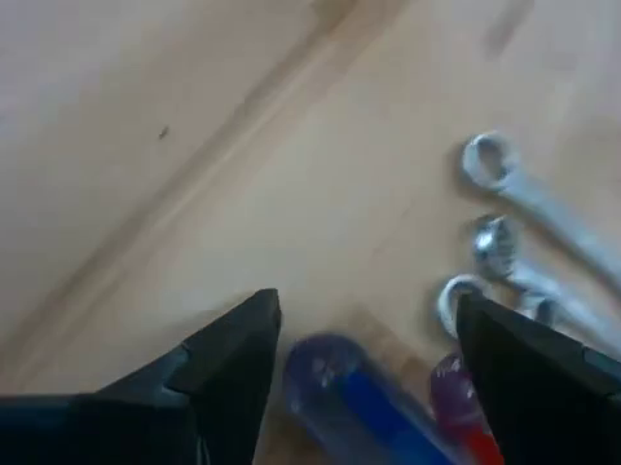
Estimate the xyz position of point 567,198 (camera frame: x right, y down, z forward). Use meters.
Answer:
(0.113, -0.015, 0.178)

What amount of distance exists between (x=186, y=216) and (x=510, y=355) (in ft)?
0.257

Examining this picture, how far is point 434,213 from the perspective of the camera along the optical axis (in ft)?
0.460

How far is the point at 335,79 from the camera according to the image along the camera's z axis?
0.132m

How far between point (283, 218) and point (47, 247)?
0.055m

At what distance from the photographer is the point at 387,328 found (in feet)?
0.405

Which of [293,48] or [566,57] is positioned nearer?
[293,48]

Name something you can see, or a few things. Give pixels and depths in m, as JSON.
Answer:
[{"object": "blue-handled screwdriver", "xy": [334, 386], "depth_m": 0.098}]

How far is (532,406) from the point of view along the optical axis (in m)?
0.072

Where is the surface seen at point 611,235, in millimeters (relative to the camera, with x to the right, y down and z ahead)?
(141, 1, 188)

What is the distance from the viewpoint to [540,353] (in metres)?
0.069

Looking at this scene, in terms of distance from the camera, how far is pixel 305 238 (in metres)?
0.117

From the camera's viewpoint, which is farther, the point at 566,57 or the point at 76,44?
the point at 566,57

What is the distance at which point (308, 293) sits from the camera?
114 millimetres

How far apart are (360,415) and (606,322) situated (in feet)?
0.450

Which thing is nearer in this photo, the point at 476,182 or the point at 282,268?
the point at 282,268

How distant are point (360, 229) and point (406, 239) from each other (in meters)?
0.018

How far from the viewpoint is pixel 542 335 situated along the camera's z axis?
0.251 ft
